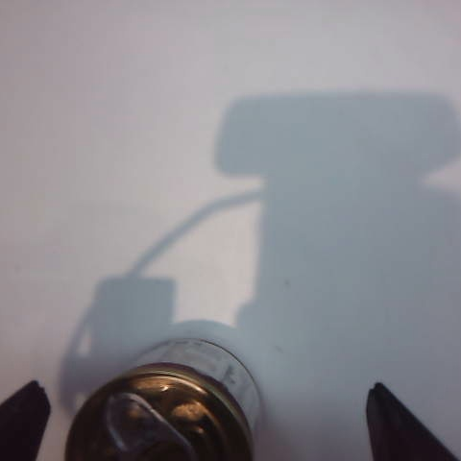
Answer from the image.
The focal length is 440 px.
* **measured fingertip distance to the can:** 34 millimeters
